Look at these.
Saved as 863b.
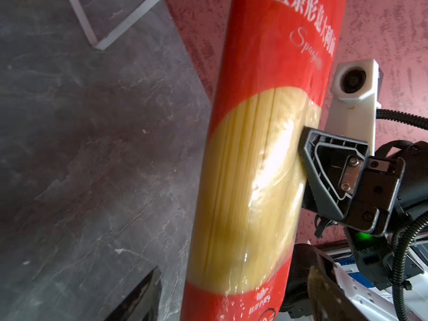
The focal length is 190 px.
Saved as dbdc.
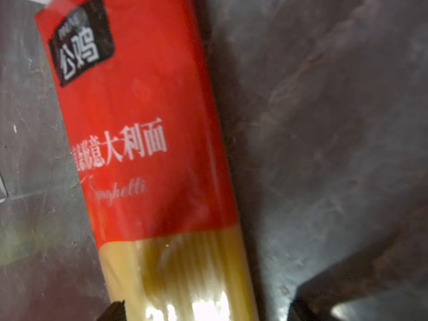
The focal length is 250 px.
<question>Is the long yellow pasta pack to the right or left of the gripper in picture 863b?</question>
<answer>Right.</answer>
